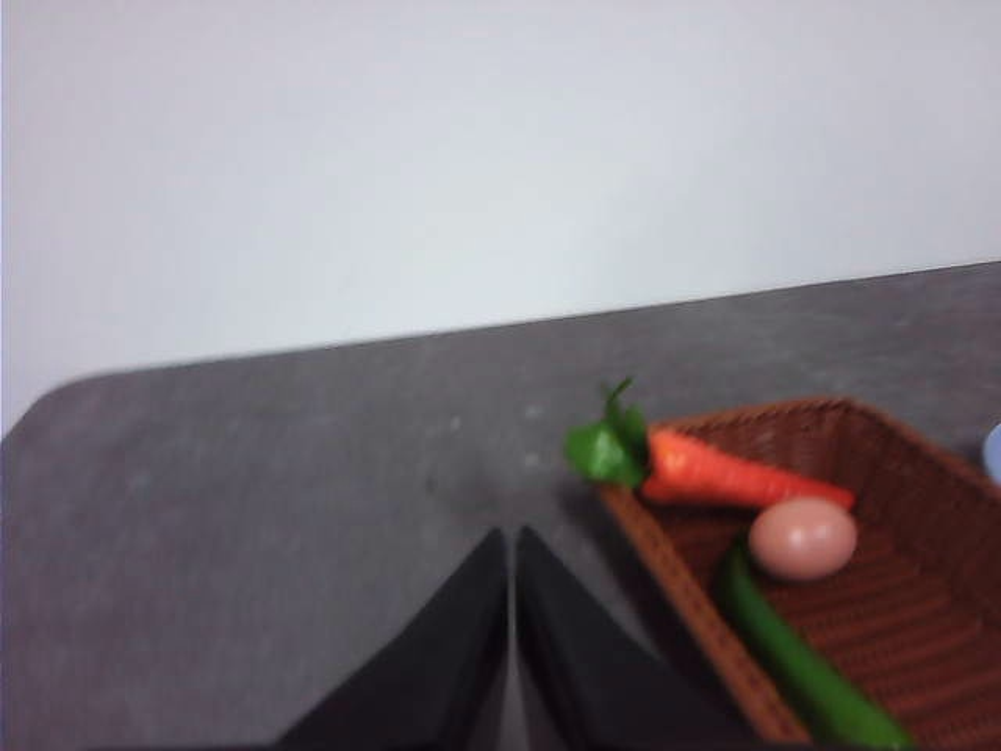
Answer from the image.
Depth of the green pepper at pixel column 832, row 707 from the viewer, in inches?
~11.0 inches

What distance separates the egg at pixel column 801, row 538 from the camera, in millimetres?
~375 millimetres

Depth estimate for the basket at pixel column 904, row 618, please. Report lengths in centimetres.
~36.9 centimetres

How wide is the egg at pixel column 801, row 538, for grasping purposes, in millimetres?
~55 millimetres

